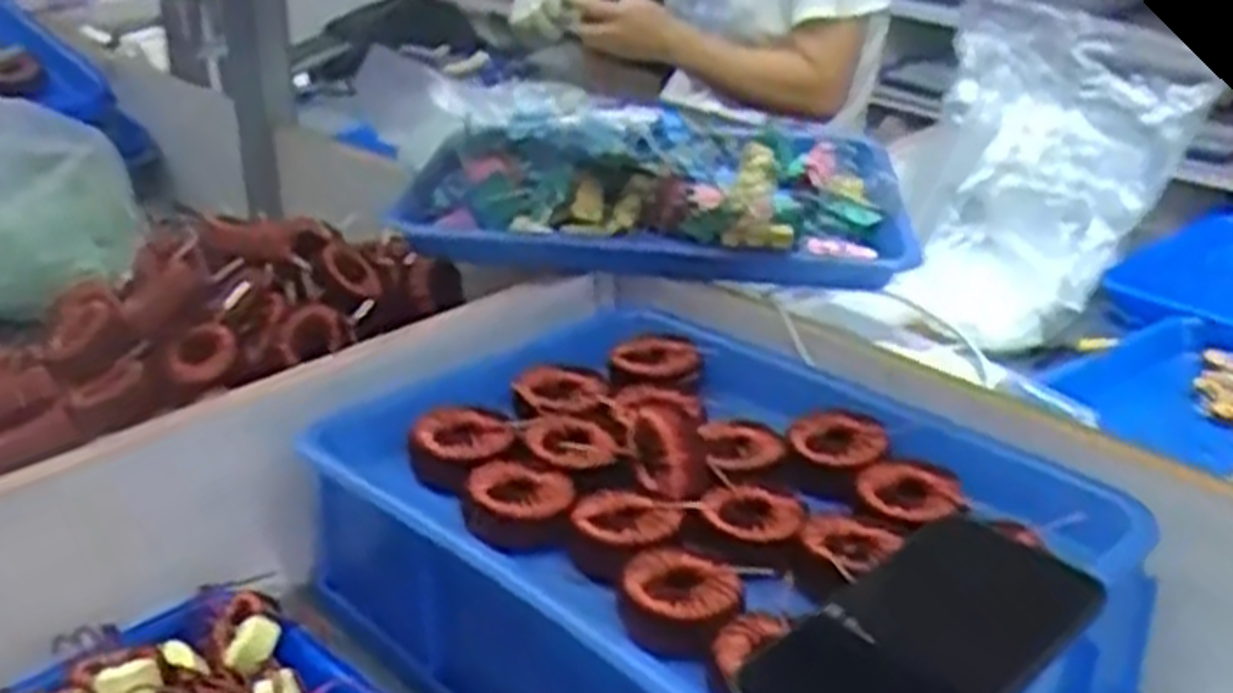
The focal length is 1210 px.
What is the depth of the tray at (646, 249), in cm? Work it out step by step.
Edges: (409, 186), (908, 269)
Physical size: about 33.8 cm
Size in the image = sqrt((908 - 409)^2 + (269 - 186)^2) = 506 px
Depth = focal length * physical size / size in the image = 1210 * 33.8 / 506 = 80.8 cm
